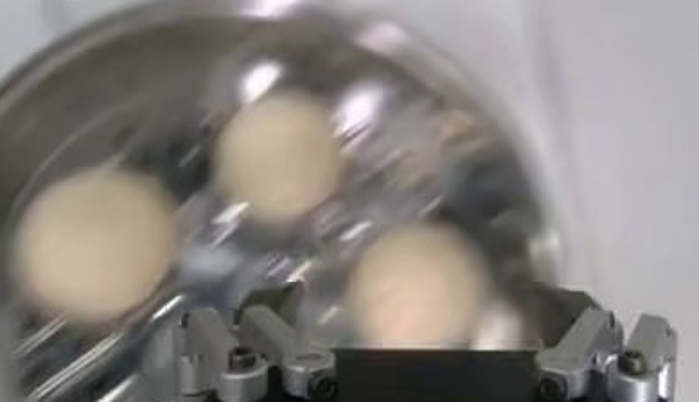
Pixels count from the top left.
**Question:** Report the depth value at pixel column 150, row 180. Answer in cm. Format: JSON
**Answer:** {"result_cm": 34}

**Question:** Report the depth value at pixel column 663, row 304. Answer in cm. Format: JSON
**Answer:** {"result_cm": 46}

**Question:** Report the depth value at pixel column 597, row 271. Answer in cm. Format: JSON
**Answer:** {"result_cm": 54}

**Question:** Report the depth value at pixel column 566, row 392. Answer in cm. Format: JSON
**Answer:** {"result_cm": 15}

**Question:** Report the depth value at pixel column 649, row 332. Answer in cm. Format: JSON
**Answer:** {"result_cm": 16}

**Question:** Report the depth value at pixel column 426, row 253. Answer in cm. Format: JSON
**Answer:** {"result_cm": 31}

